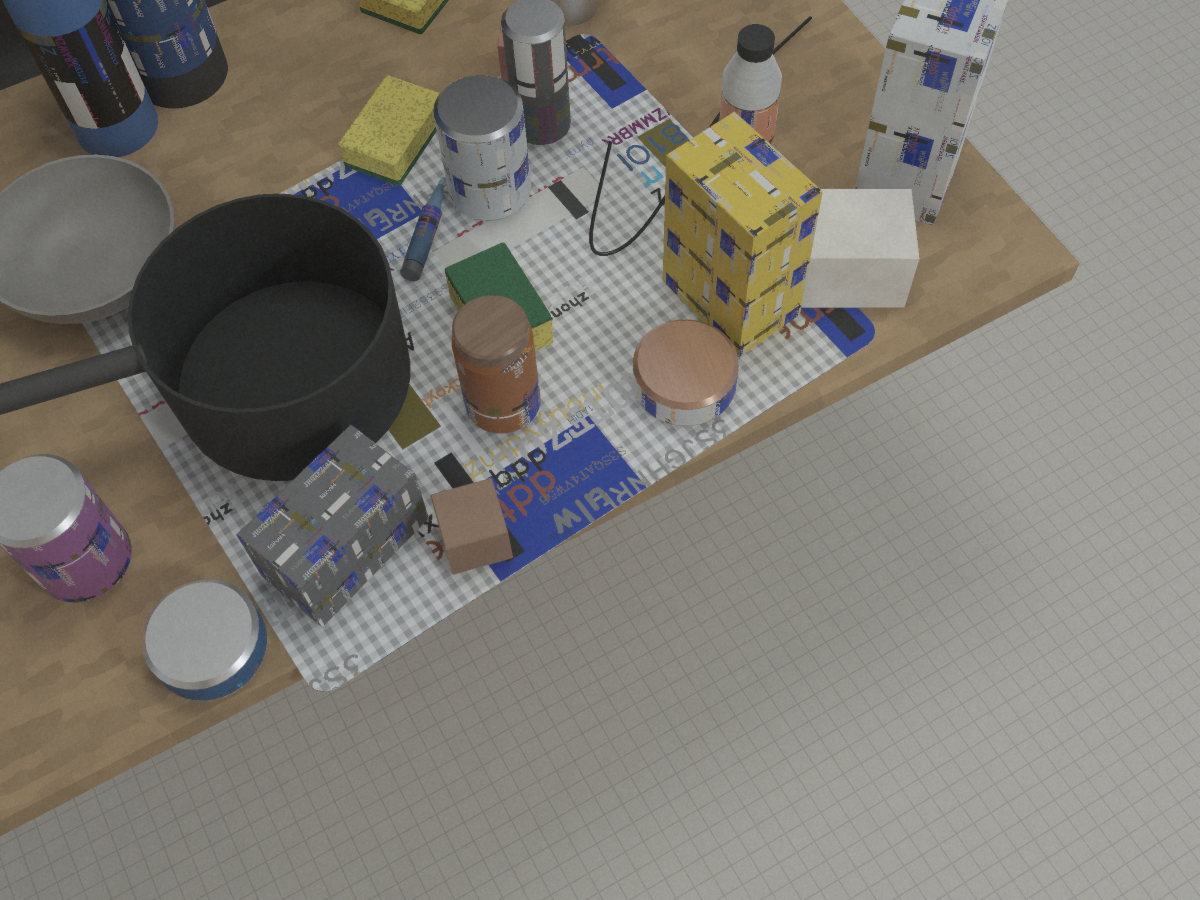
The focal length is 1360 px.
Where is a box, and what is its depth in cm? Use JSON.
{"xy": [928, 97], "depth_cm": 106.6}
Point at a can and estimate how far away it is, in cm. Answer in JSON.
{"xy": [483, 146], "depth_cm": 111.2}
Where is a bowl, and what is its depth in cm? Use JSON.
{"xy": [79, 237], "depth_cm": 119.8}
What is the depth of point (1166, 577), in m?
1.67
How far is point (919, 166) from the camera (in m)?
1.13
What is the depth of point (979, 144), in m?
2.00
